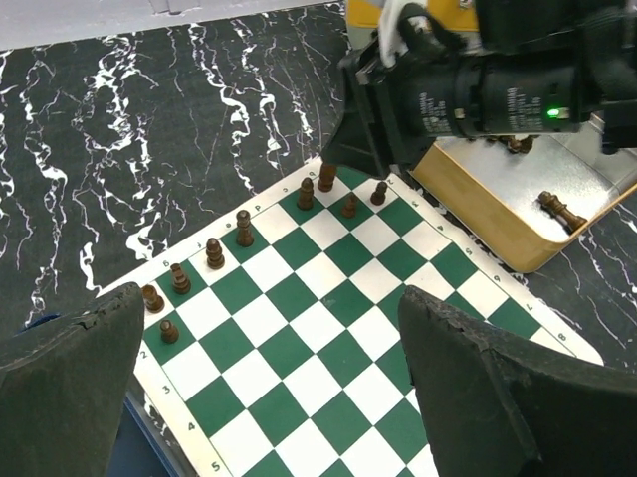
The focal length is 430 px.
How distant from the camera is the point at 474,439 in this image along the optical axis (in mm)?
95

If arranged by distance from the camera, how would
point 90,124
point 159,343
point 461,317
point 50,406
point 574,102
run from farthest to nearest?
point 90,124 → point 159,343 → point 574,102 → point 461,317 → point 50,406

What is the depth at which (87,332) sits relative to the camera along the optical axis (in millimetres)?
98

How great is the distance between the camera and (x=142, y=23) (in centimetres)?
58.3

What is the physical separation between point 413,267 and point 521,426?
14.05 inches

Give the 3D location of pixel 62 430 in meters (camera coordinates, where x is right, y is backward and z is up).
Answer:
(-0.055, -0.087, -0.042)

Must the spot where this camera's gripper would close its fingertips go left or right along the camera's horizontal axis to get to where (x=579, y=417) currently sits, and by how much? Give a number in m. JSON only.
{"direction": "right", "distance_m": 0.054}

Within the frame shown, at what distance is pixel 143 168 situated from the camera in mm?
458

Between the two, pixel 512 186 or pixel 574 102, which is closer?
pixel 574 102

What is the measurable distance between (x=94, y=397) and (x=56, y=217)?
38.2 centimetres

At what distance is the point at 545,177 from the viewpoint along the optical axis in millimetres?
510

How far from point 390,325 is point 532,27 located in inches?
9.96

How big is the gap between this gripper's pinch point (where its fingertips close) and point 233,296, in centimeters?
25.6

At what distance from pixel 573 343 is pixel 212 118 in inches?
17.39

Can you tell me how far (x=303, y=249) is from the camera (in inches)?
16.84

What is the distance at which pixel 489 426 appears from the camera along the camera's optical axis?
89 millimetres

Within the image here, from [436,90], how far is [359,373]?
231mm

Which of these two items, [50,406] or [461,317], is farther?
[461,317]

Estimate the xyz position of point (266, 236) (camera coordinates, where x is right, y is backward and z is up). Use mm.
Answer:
(-53, -431, 2)

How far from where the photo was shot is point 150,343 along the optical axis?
362 millimetres

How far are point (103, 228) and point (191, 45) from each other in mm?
302

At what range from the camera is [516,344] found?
96 millimetres

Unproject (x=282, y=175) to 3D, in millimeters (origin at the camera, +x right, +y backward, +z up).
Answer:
(-41, -474, 69)

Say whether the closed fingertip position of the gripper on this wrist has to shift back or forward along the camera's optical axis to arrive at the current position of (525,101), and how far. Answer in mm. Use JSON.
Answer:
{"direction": "forward", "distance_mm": 117}

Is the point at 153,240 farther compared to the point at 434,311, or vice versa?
the point at 153,240

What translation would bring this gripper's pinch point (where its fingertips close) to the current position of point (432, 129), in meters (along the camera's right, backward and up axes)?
(0.096, -0.163, 0.096)

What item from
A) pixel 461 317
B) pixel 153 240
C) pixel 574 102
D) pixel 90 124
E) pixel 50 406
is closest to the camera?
pixel 50 406
